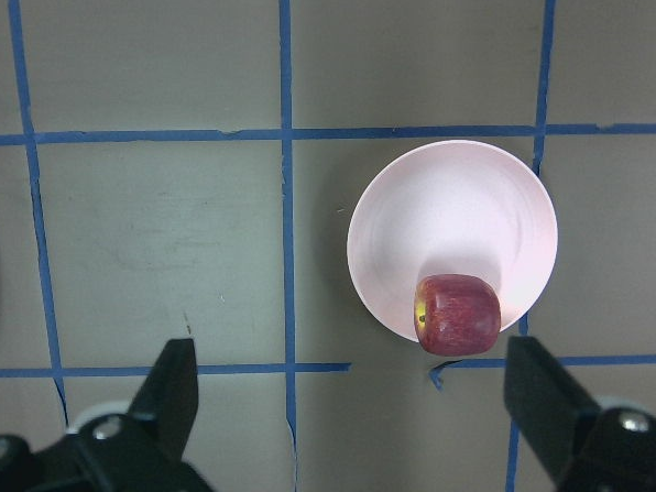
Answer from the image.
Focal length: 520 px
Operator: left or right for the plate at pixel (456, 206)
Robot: Right.
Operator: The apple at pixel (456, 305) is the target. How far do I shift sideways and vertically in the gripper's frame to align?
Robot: Right: 4.1 inches, down: 3.4 inches.
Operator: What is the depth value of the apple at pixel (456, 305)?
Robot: Approx. 17.2 inches.
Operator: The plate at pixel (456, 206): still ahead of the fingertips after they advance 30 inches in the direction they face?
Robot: No.
